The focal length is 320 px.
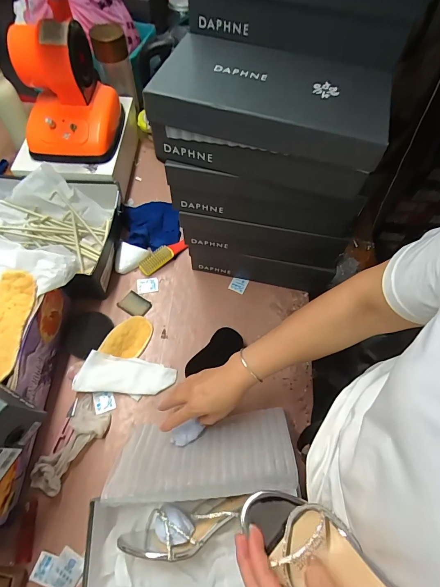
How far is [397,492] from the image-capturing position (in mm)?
251

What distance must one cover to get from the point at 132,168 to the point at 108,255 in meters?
0.285

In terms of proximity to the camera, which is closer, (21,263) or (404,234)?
(21,263)

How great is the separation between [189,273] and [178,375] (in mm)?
228

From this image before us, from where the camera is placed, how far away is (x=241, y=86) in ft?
1.417

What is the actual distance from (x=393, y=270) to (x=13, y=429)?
1.524ft

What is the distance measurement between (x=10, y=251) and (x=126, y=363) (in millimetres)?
271

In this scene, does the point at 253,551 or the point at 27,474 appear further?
the point at 27,474

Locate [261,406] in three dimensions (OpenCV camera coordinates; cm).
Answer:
(7.6, 20.8, 58.9)

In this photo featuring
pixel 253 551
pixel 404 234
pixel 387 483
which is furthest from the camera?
pixel 404 234

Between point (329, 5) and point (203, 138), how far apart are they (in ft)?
0.689

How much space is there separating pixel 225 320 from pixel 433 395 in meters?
0.456

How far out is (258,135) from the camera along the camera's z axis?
39.3cm

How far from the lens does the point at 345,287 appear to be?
0.406 metres

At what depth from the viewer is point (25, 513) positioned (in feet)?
1.612

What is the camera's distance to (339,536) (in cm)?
32.4

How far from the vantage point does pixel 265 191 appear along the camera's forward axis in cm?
47.4

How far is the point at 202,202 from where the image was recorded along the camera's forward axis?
525mm

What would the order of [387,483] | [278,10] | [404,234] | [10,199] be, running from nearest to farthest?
[387,483] → [278,10] → [10,199] → [404,234]

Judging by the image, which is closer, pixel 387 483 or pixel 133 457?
pixel 387 483

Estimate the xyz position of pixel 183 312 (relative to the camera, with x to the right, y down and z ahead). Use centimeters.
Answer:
(-7.7, 4.0, 66.9)

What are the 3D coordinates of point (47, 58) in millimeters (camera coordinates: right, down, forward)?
(-323, -441, 596)

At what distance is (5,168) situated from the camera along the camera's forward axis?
0.832 metres
